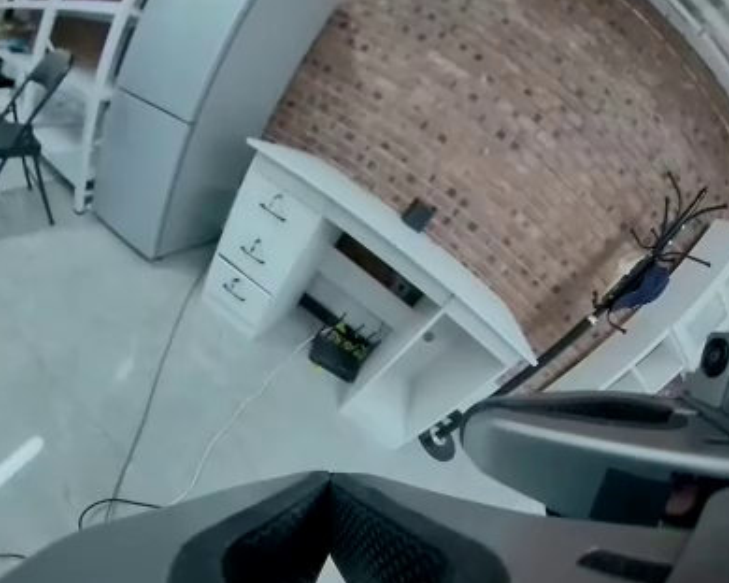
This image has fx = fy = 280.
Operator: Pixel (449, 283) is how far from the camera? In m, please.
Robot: 0.915
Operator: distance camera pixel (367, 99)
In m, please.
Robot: 1.287
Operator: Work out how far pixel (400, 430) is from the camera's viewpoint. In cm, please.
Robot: 124.2
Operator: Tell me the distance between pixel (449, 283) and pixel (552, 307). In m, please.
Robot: 0.884
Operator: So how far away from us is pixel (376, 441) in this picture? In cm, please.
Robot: 116.2
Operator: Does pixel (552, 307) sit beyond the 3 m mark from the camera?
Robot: no
